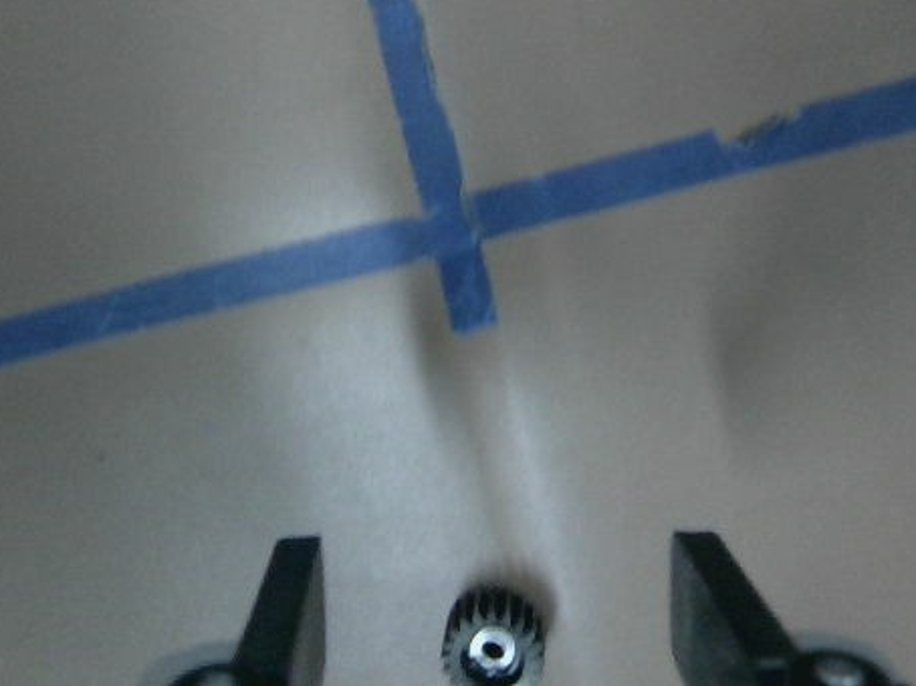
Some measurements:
pointing at the small dark toothed bearing gear: required horizontal and vertical move
(Unit: centimeters)

0.3 to the right, 3.6 down

If the hand keeps moving straight where it points, how far until the fingertips are level with the small dark toothed bearing gear? (Unit: centimeters) Number only.

4.3

